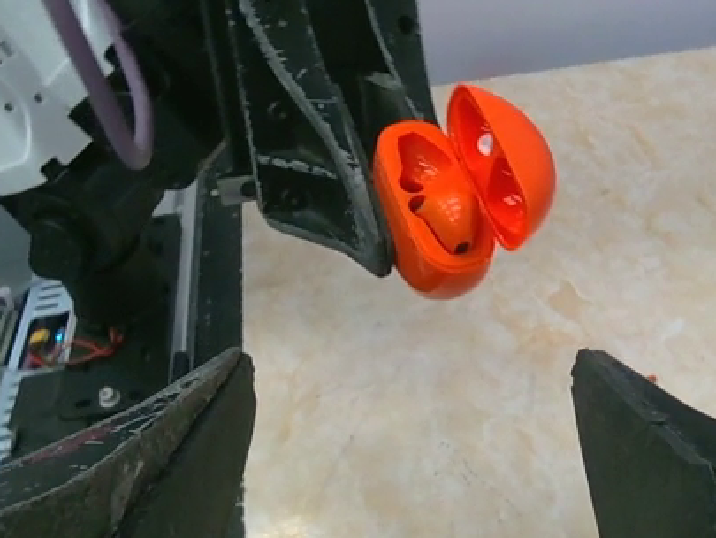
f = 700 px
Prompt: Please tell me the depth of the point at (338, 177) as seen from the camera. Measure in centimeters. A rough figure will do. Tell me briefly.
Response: The point at (338, 177) appears at a camera distance of 20 centimeters.

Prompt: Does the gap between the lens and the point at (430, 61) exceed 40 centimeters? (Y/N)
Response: Y

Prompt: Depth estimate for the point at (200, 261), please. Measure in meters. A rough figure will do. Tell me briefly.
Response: The distance between the lens and the point at (200, 261) is 0.60 meters.

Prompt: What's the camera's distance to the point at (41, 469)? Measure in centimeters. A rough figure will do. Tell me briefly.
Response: The distance between the lens and the point at (41, 469) is 9 centimeters.

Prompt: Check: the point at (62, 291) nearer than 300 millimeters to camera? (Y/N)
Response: N

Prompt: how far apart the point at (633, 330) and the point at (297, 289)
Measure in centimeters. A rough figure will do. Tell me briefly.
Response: The real-world distance between the point at (633, 330) and the point at (297, 289) is approximately 26 centimeters.

